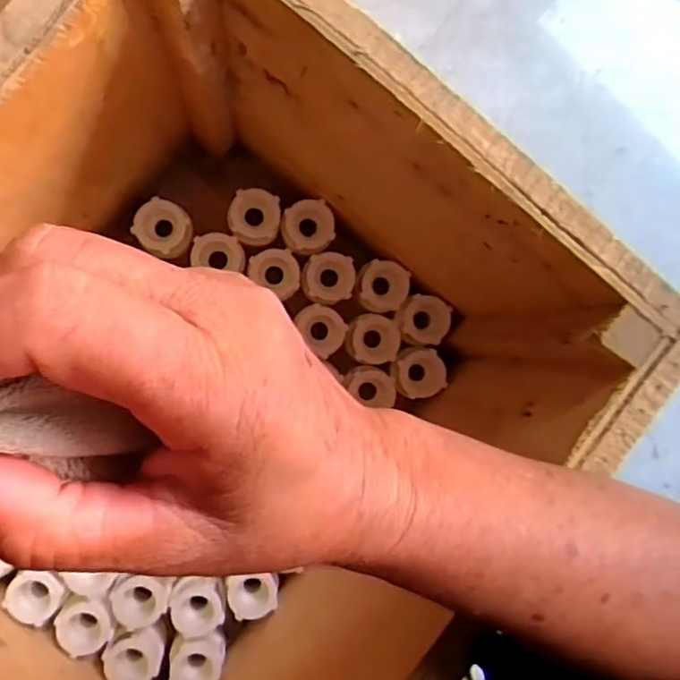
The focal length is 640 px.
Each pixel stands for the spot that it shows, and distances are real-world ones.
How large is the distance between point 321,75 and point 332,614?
0.301 metres

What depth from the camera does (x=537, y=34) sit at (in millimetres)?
572

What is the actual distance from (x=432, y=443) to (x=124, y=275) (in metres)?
0.115

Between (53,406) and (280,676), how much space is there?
0.310 metres

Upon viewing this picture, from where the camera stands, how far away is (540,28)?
0.573m

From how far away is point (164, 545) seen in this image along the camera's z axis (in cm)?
14.8

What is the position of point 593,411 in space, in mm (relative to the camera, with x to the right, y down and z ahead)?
(116, 33, 294)

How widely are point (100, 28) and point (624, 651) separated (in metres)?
0.319

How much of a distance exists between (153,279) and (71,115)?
0.684 ft

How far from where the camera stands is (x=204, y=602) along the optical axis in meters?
0.478

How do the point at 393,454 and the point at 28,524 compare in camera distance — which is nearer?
the point at 28,524

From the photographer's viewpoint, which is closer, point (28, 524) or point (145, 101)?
point (28, 524)

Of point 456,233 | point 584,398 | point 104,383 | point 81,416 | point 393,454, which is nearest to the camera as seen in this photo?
point 104,383

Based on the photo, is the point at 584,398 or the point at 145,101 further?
the point at 145,101

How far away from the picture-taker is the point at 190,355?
0.129 metres

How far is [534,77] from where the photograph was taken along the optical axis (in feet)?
1.896

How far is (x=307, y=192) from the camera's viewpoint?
47.8 centimetres

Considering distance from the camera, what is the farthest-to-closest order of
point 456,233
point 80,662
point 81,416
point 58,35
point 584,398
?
1. point 80,662
2. point 456,233
3. point 584,398
4. point 58,35
5. point 81,416

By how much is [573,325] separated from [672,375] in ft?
0.173

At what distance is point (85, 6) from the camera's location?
253 mm

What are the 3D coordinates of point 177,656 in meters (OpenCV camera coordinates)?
(-0.119, 0.231, 0.470)

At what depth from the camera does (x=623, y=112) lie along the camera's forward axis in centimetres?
58.9

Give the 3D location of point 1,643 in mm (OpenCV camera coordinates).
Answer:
(-217, 195, 412)
